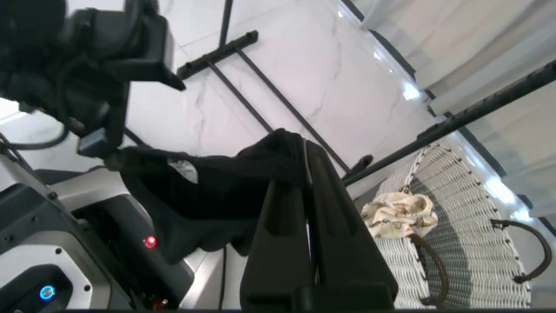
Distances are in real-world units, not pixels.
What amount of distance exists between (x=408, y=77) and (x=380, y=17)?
332 mm

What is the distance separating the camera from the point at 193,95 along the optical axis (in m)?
1.051

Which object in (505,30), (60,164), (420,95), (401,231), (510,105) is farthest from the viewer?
(420,95)

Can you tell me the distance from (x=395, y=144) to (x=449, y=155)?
0.541 metres

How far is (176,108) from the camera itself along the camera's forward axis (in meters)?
1.014

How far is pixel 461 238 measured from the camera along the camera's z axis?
78.7 cm

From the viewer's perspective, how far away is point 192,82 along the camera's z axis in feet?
3.500

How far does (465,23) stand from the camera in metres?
1.173

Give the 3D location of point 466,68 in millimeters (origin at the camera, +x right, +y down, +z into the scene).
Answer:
(845, -394, 1215)

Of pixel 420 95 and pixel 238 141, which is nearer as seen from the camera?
pixel 238 141

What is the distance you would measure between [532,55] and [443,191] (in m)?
0.681

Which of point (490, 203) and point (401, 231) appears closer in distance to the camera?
point (401, 231)

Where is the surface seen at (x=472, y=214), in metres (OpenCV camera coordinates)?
(0.532, 0.151, 0.742)

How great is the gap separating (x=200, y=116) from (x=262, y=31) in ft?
1.717

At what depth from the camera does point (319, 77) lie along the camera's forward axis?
126.8 centimetres

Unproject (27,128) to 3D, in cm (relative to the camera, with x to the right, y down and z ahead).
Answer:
(-76.0, -9.2, 85.7)

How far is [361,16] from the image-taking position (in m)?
1.451

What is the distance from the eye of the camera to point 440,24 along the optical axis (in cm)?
124.4

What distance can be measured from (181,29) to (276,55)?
16.05 inches

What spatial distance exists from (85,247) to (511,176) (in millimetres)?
1684

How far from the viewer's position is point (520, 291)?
0.636 meters

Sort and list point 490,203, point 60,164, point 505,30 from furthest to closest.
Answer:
1. point 505,30
2. point 60,164
3. point 490,203

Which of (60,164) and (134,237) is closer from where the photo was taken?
(134,237)
